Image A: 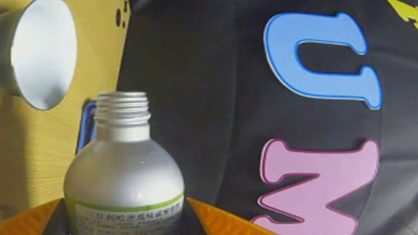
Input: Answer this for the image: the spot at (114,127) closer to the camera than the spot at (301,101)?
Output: Yes
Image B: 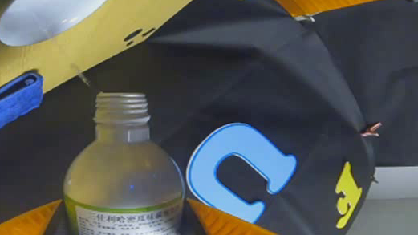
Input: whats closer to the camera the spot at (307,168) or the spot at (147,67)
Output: The spot at (147,67)
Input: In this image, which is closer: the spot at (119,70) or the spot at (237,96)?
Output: The spot at (119,70)
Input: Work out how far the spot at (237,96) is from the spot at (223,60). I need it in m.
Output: 0.122 metres
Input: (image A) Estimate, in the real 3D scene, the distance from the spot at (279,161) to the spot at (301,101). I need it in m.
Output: 0.152 metres
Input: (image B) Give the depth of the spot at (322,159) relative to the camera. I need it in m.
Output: 0.701 metres
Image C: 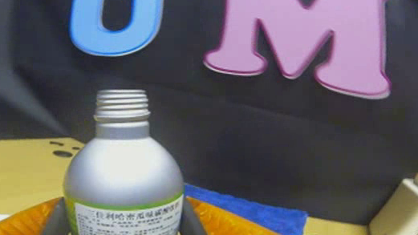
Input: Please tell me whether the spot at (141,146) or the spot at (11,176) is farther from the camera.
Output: The spot at (11,176)
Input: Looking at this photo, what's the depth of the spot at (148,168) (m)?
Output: 0.109 metres
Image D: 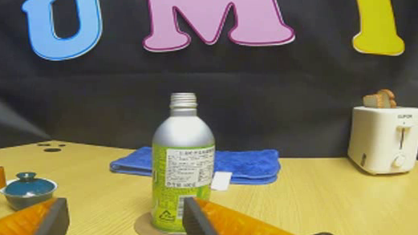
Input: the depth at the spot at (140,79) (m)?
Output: 0.633 metres
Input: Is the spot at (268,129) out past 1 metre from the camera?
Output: No
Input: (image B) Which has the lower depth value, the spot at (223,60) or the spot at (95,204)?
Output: The spot at (95,204)
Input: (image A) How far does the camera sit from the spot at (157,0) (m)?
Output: 0.583 metres
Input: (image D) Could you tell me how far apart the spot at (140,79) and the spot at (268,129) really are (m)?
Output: 0.381 metres
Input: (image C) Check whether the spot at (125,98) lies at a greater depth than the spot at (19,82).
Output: No
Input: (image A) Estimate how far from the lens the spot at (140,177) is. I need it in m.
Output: 0.105 metres
